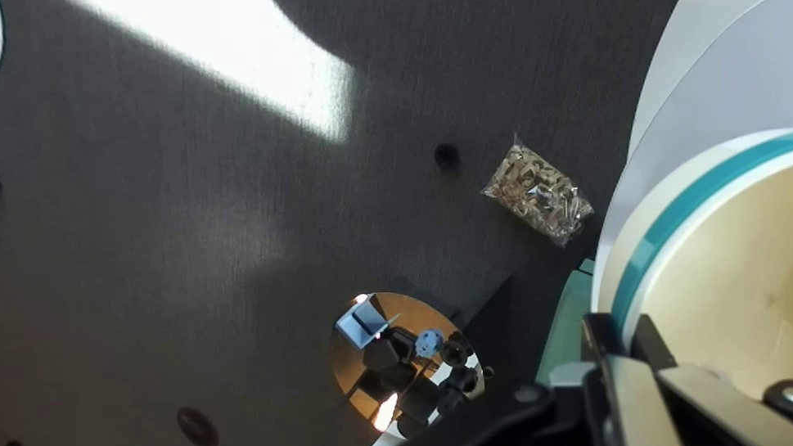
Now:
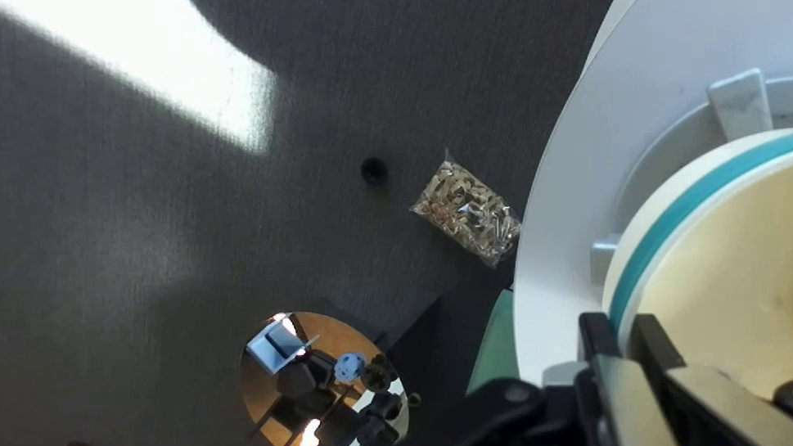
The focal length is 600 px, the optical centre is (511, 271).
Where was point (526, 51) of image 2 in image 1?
[592, 34]
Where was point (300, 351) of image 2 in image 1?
[384, 328]
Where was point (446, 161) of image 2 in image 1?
[515, 145]
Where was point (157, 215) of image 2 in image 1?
[250, 202]
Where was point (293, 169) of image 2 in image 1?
[371, 157]
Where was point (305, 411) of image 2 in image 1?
[389, 383]
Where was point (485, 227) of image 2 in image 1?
[554, 207]
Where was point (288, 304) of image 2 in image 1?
[370, 284]
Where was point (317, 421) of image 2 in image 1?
[400, 393]
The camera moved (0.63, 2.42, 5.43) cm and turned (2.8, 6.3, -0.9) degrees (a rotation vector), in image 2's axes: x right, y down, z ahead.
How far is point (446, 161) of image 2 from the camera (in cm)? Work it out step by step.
Same point in image 1: (515, 145)
Lens distortion: small
With the camera's turn undone = (515, 145) rotated by (-2.8, -6.3, 0.9) degrees = (451, 174)
Disparity in y = 174 − 161 = 13 px
Pixels from centre = 174 − 271 = -97 px
Depth = (focal length × move down − pixels from centre × move ahead) ÷ disparity = (600 × 2.42 − (-97) × 5.43) ÷ 13 = (1452 − (-526.71)) ÷ 13 = 1978.71 ÷ 13 = 152.2 cm
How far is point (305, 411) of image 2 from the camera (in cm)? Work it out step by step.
Same point in image 1: (389, 383)
Lens distortion: small
With the camera's turn undone = (389, 383) rotated by (-2.8, -6.3, 0.9) degrees = (315, 415)
Disparity in x = 315 − 305 = 10 px
Pixels from centre = 315 − 511 = -196 px
Depth = (focal length × move right − pixels from centre × move ahead) ÷ disparity = (600 × 0.63 − (-196) × 5.43) ÷ 10 = (378 − (-1064.28)) ÷ 10 = 1442.28 ÷ 10 = 144.2 cm
